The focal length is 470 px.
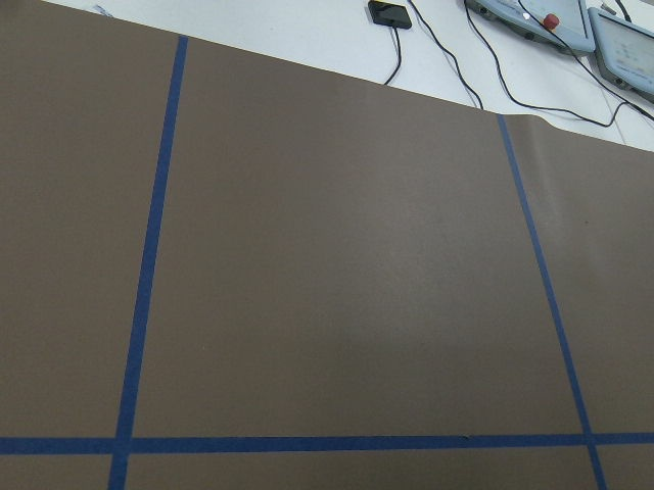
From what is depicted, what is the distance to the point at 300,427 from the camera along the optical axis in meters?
0.35

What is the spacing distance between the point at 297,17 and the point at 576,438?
2.217 feet

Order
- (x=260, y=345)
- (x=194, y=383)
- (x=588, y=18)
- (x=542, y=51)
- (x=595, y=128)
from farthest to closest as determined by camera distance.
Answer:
(x=588, y=18)
(x=542, y=51)
(x=595, y=128)
(x=260, y=345)
(x=194, y=383)

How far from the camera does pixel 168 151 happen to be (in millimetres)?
424

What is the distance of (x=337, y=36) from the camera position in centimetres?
75.4

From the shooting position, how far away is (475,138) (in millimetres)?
578

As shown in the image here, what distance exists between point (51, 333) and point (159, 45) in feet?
0.99

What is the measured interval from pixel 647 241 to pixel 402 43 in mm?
484

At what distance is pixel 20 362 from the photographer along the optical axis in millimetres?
313

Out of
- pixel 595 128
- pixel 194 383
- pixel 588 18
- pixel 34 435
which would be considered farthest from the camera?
pixel 588 18

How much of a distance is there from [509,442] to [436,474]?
79mm

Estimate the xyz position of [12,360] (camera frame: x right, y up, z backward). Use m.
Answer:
(-0.208, -0.075, -0.312)

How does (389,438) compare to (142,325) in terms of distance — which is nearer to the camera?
(142,325)

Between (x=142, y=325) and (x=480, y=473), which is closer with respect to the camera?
(x=142, y=325)

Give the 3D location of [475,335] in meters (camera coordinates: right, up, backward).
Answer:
(0.140, -0.083, -0.447)

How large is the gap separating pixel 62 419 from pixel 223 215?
0.633ft

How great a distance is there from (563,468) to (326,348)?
0.24 meters

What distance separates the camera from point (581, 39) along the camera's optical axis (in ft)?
3.18

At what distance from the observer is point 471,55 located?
858mm

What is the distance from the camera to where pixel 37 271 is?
34.2 cm

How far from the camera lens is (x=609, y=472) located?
428 millimetres

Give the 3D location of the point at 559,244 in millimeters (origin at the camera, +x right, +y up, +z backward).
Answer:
(267, 3, -544)

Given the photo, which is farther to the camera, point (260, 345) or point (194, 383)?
point (260, 345)
